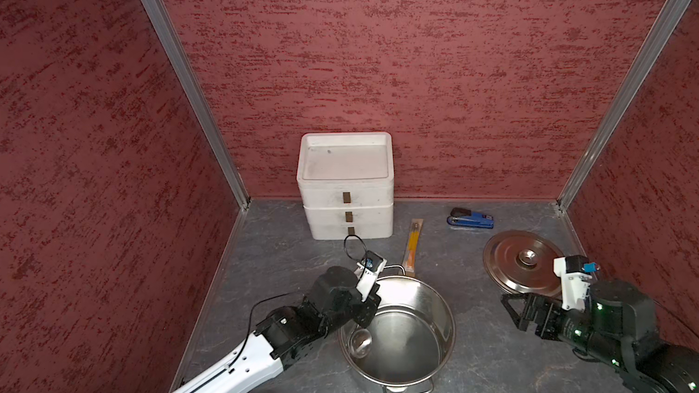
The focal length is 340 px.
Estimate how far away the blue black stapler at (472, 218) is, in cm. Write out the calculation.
True span ≈ 15.1 cm
Opposite edges: (449, 216), (494, 220)
Apparent span = √((494 - 449)² + (220 - 216)²) = 45 px
Depth = focal length · true span / apparent span = 340 · 15.1 / 45 = 114.1 cm
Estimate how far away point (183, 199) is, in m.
0.910
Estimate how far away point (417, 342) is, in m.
0.899
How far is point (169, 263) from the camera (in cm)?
84.9
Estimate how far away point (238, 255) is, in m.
1.081
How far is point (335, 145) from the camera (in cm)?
104.6
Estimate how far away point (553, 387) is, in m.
0.834
